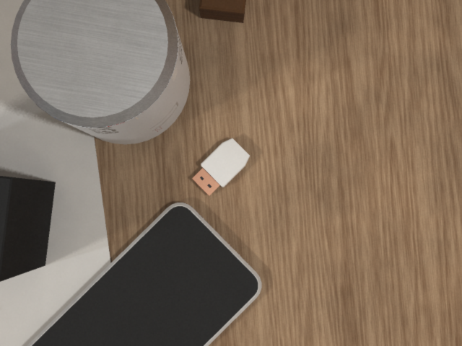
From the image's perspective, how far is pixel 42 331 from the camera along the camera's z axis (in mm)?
431

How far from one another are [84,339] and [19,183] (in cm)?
11.1

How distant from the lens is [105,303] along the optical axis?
1.411 feet

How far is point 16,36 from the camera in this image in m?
0.33

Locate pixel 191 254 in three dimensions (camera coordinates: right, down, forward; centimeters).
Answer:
(-2.2, 4.6, 43.1)

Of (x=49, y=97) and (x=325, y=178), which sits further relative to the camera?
(x=325, y=178)

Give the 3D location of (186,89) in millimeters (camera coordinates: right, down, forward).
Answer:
(-24, -46, 419)

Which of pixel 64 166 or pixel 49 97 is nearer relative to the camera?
pixel 49 97

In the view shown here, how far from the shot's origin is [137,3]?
0.33 meters

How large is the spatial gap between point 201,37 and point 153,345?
17.9 cm

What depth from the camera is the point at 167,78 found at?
33.6 cm

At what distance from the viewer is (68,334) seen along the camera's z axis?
1.409 feet

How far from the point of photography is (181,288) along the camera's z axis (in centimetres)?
43.0

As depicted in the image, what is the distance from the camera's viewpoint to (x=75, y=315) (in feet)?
1.41

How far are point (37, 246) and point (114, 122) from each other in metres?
0.12

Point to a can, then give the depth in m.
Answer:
[102,65], 0.332 m

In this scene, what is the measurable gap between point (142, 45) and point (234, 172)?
12.1cm
